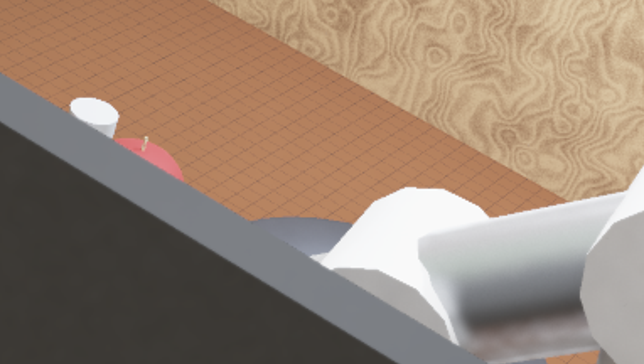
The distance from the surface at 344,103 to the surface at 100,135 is 121.5 cm.
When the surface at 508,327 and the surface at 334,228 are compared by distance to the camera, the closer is the surface at 508,327.
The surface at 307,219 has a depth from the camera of 155.2 cm.
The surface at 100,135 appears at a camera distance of 55.0 cm.
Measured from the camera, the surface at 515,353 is 90.1 cm away.
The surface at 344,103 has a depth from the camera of 176.2 cm.
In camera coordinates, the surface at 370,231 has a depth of 94.0 cm.
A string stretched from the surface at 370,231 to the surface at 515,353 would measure 8.7 cm.
